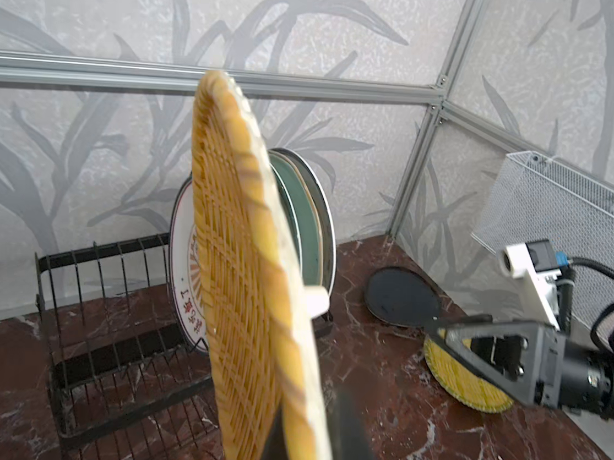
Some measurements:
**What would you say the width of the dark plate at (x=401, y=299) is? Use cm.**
Approx. 18.9 cm

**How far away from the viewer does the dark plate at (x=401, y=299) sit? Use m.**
Approx. 0.839 m

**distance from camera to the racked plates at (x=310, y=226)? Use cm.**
Approx. 36.1 cm

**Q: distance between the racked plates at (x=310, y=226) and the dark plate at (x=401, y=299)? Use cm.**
Approx. 54.8 cm

